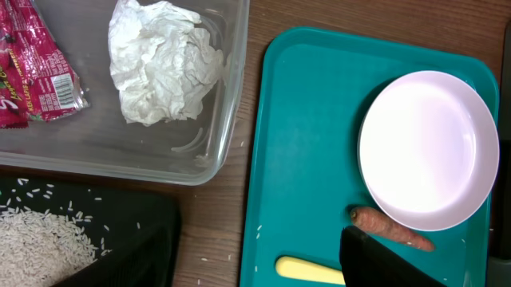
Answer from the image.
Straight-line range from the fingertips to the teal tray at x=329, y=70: 0.254 m.
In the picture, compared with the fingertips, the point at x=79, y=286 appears lower.
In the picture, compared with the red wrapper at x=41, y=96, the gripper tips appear lower.
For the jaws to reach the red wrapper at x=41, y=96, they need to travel 0.203 m to the left, 0.005 m up and 0.167 m forward.
